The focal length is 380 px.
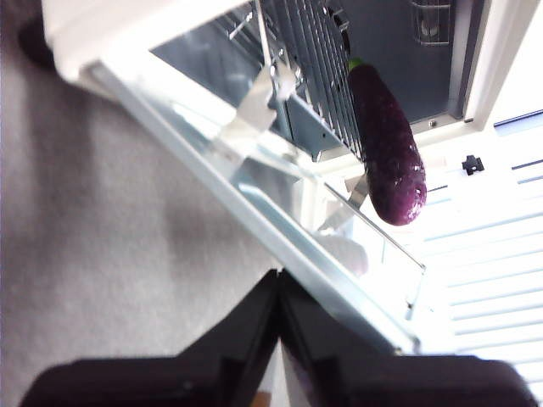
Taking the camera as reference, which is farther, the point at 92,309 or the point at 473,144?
the point at 473,144

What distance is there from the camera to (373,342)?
0.098 meters

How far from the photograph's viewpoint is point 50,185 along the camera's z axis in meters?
0.178

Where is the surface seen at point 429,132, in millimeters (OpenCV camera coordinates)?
(137, -65, 350)

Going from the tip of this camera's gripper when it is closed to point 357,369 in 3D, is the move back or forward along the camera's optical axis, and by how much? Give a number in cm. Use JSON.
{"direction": "back", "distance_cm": 6.9}

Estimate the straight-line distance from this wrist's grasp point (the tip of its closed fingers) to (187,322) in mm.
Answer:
136

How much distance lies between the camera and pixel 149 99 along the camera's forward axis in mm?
133

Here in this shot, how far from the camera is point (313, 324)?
91 mm

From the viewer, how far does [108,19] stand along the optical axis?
4.86 inches

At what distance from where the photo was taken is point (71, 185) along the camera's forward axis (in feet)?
0.619

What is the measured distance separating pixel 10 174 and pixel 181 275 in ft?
0.372

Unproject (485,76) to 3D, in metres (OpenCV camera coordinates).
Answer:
(0.139, -0.085, 0.259)

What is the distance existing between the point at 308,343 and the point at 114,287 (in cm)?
14.5

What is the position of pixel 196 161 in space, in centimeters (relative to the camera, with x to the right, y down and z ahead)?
(-2.4, -1.3, 11.5)

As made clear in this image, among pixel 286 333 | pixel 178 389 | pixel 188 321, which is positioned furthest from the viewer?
pixel 188 321

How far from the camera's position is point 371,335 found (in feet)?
0.320

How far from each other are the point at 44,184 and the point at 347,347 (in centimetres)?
15.7

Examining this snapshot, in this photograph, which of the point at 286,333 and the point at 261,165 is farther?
the point at 261,165

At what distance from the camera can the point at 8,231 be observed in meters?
0.155

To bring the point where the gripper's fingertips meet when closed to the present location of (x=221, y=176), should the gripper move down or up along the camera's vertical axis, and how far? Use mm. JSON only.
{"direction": "up", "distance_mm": 38}

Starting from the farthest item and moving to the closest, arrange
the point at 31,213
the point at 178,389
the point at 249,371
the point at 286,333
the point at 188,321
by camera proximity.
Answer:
the point at 188,321 → the point at 31,213 → the point at 286,333 → the point at 249,371 → the point at 178,389

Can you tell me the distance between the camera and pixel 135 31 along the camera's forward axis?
0.125 m

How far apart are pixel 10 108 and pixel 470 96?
0.292 metres

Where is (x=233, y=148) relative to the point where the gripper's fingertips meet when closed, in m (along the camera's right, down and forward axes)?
(-0.020, -0.053, 0.039)

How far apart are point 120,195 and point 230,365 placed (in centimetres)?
17.5

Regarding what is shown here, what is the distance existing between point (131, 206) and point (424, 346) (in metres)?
0.169

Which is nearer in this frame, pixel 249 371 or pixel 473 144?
pixel 249 371
